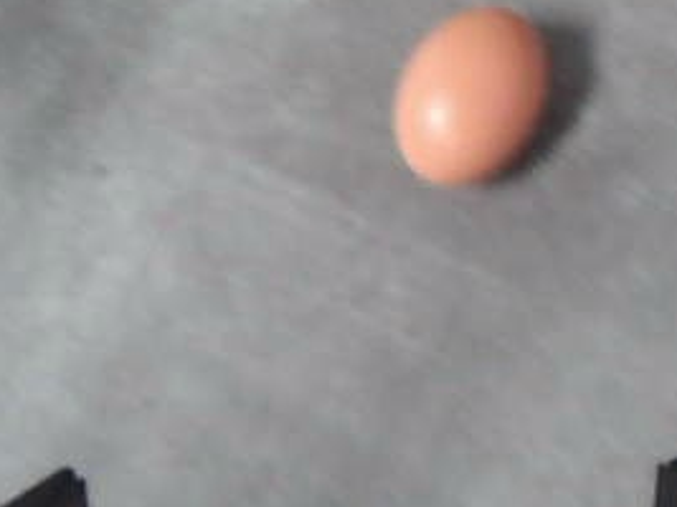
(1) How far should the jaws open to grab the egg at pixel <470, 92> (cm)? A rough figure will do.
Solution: Around 5 cm.
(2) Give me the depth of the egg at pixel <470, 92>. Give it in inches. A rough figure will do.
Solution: Around 14 in.
